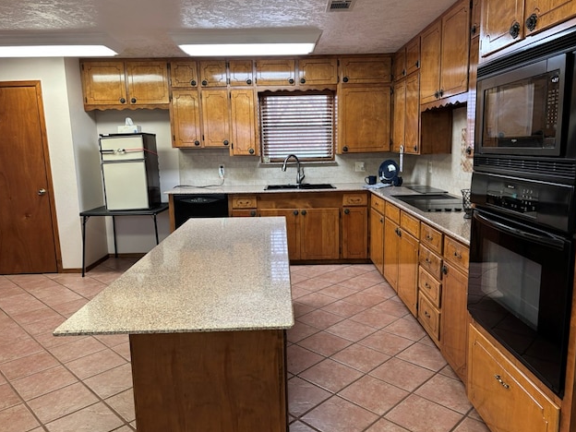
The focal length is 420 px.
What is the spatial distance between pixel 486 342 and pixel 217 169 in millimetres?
3874

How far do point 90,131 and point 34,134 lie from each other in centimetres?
59

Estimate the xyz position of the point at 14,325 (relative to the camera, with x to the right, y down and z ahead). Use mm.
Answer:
(-2202, 880, 3369)

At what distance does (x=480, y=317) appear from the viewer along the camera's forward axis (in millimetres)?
1885

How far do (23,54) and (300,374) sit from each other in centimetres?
345

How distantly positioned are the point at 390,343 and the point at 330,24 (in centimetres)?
257

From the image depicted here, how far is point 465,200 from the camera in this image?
2.77 m

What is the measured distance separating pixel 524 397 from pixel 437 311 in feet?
3.51

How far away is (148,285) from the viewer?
169cm

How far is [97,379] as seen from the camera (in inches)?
99.6

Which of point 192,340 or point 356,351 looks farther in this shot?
point 356,351

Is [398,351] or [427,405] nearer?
[427,405]

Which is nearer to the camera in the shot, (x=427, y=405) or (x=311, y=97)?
(x=427, y=405)

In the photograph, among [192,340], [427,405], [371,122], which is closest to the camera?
[192,340]

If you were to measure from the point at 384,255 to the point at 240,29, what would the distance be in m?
2.41

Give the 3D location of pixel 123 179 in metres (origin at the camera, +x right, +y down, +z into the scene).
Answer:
(-1.78, -0.39, 4.50)

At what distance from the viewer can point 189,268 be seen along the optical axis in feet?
6.27

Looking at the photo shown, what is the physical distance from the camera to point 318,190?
4536 mm

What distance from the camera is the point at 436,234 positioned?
2.58m

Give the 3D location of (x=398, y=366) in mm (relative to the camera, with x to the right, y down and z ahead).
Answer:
(682, 933, 2572)

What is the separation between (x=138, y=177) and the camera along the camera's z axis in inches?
177

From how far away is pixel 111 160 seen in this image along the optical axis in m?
4.49

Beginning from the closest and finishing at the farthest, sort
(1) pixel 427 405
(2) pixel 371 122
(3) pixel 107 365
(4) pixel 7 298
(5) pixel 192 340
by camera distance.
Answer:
(5) pixel 192 340 < (1) pixel 427 405 < (3) pixel 107 365 < (4) pixel 7 298 < (2) pixel 371 122
